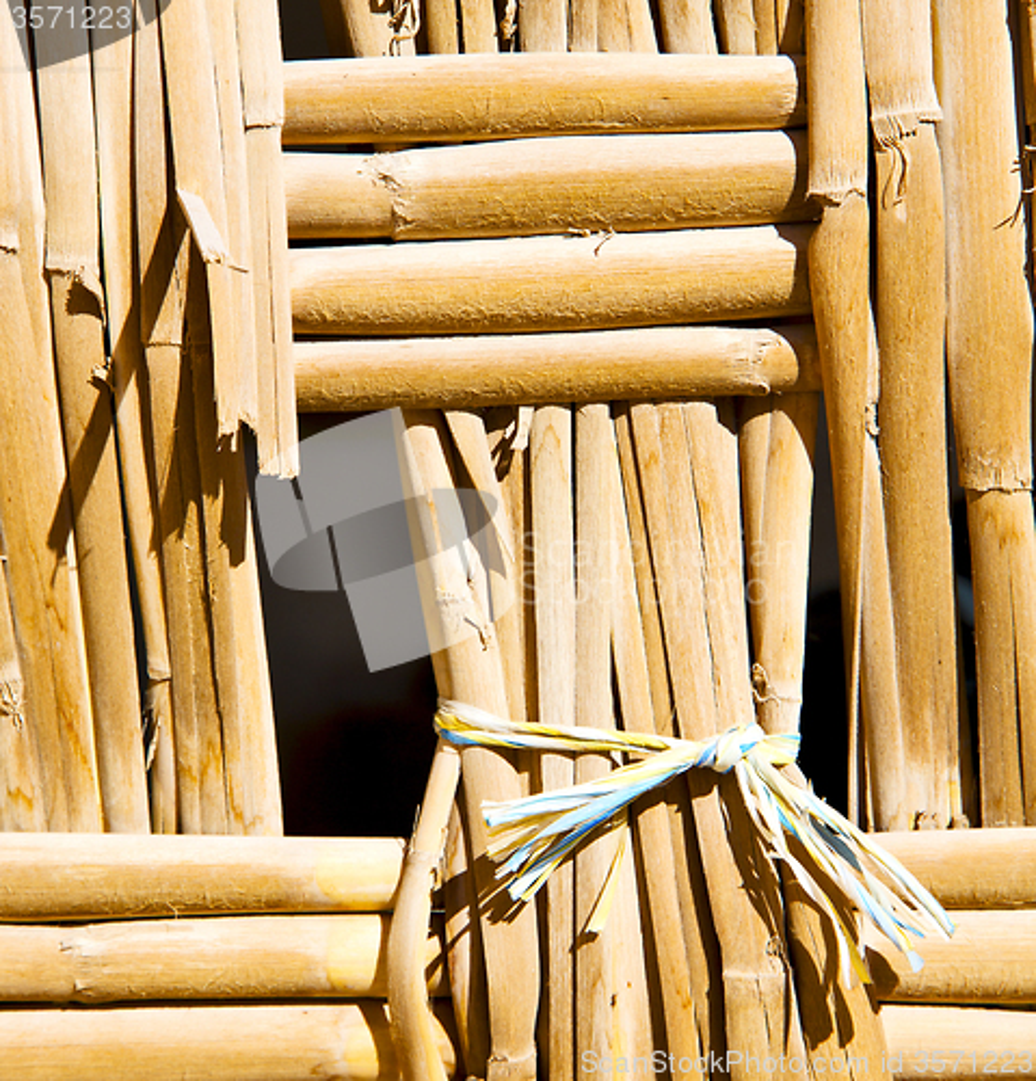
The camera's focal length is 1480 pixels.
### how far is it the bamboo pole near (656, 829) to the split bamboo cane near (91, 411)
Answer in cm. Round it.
24 cm

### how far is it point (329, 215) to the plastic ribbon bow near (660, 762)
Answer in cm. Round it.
22 cm

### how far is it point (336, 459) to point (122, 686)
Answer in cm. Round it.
11 cm

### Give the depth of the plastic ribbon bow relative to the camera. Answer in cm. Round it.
50 cm

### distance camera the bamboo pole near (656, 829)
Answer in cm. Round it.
51 cm

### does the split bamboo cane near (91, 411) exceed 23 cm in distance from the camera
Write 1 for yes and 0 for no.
1

